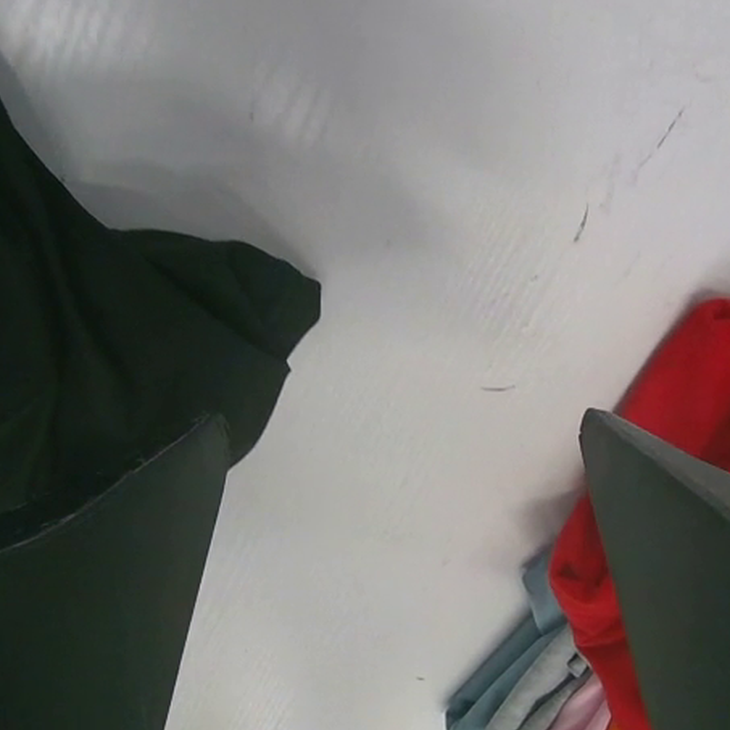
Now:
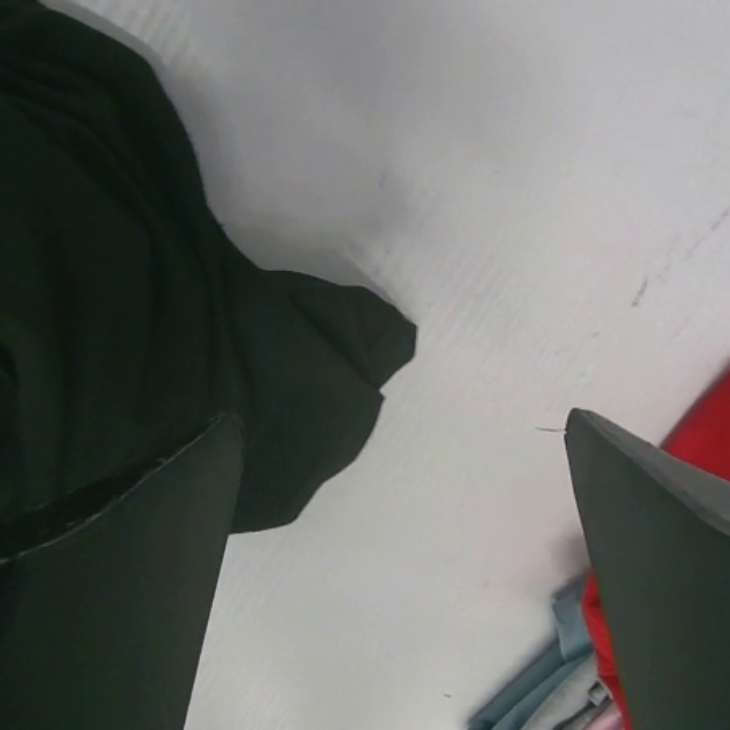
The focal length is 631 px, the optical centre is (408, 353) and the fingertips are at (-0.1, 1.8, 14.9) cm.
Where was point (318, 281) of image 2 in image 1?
[185, 238]
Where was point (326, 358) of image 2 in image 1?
[207, 328]
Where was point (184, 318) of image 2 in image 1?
[7, 294]
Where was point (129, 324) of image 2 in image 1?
out of view
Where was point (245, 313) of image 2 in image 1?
[96, 283]
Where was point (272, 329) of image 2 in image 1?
[133, 299]
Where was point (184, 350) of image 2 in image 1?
[15, 333]
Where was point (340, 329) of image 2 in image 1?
[223, 295]
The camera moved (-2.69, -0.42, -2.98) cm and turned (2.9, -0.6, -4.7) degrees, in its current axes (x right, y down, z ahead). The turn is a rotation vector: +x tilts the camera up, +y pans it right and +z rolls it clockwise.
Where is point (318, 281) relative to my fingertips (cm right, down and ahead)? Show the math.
Match in image 1: (185, 238)
Lens distortion: small
Without the rotation = (185, 238) rotated by (-2.9, 0.6, 4.7) degrees = (203, 254)
Parallax in x = 203 - 318 = -115 px
Pixels from centre = 203 - 408 = -205 px
Depth = (focal length · move right - pixels from centre · move ahead) / parallax = (631 · (-2.69) - (-205) · (-2.98)) / (-115) = (-1697.39 - 610.9) / (-115) = -2308.29 / (-115) = 20.1 cm
Right of the camera = (x - centre x) · depth / focal length = (318 - 408) · 20.1 / 631 = -2.9 cm
Down from the camera = (y - centre y) · depth / focal length = (281 - 353) · 20.1 / 631 = -2.3 cm
From the fingertips = (right, down, depth) - fingertips = (-2.9, -2.3, 20.1) - (-0.1, 1.8, 14.9) = (-2.8, -4.1, 5.2) cm
Would the fingertips close on that exact spot? no
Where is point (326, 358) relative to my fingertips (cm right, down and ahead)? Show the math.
Match in image 1: (207, 328)
Lens distortion: small
Without the rotation = (207, 328) rotated by (-2.9, 0.6, 4.7) degrees = (216, 344)
Parallax in x = 216 - 326 = -110 px
Pixels from centre = 216 - 408 = -192 px
Depth = (focal length · move right - pixels from centre · move ahead) / parallax = (631 · (-2.69) - (-192) · (-2.98)) / (-110) = (-1697.39 - 572.16) / (-110) = -2269.55 / (-110) = 20.6 cm
Right of the camera = (x - centre x) · depth / focal length = (326 - 408) · 20.6 / 631 = -2.7 cm
Down from the camera = (y - centre y) · depth / focal length = (358 - 353) · 20.6 / 631 = 0.2 cm
From the fingertips = (right, down, depth) - fingertips = (-2.7, 0.2, 20.6) - (-0.1, 1.8, 14.9) = (-2.6, -1.6, 5.7) cm
Would the fingertips close on that exact spot? no
